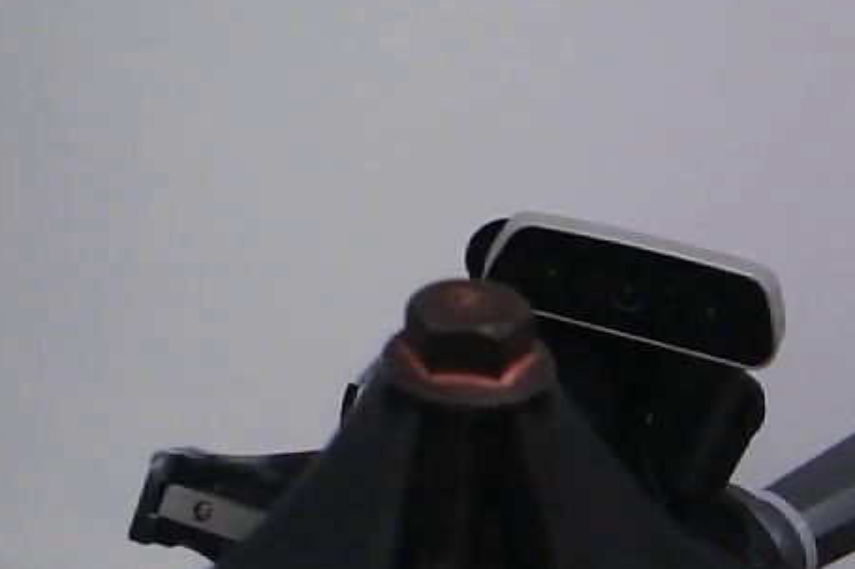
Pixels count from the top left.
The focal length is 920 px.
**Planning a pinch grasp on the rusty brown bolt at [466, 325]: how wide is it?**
1.6 cm

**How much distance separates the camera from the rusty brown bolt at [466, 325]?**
10.5 cm

